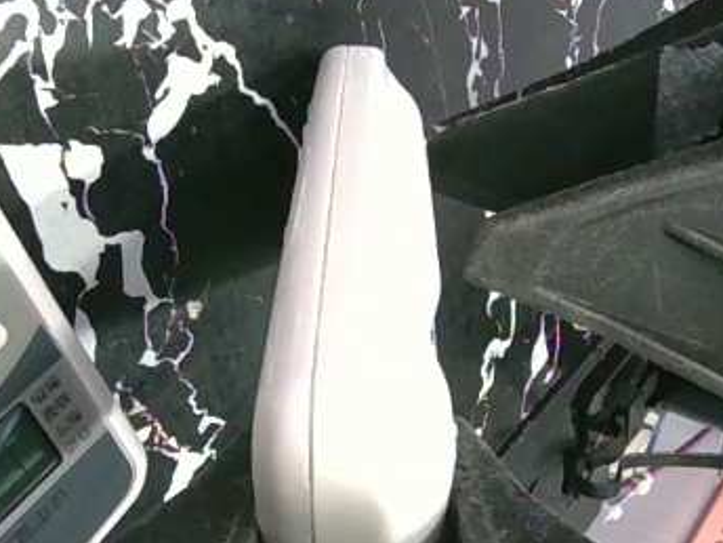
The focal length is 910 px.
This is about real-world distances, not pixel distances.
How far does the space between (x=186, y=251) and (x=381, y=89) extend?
2.02 inches

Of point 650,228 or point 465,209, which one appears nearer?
point 650,228

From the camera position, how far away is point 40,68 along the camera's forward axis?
0.473 feet

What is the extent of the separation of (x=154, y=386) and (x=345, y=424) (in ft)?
0.341

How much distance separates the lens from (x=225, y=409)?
0.206 metres

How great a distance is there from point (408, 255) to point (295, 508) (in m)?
0.040

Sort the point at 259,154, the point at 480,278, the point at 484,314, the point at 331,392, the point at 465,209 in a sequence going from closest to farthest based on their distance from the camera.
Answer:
the point at 331,392 → the point at 480,278 → the point at 259,154 → the point at 465,209 → the point at 484,314

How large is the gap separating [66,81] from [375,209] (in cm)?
5.9

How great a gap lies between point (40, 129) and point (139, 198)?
0.025m

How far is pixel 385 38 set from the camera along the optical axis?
21.4 cm

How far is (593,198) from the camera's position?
0.522ft

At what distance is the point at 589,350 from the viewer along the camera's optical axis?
1.327 ft

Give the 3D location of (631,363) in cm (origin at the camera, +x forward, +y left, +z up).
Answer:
(44.6, -13.4, -4.6)

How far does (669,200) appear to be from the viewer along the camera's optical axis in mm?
162

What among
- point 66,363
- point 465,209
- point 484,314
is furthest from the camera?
point 484,314

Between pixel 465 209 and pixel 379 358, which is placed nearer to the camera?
pixel 379 358

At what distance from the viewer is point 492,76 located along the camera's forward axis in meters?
0.259

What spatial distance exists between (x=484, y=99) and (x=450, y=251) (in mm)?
45

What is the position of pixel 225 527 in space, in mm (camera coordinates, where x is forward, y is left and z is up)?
(95, 14, -27)

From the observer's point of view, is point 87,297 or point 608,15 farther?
point 608,15

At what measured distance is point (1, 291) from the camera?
13.0 cm

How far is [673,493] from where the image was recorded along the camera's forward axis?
2.238 feet

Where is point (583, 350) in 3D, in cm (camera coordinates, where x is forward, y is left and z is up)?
(39.6, -9.7, -3.5)
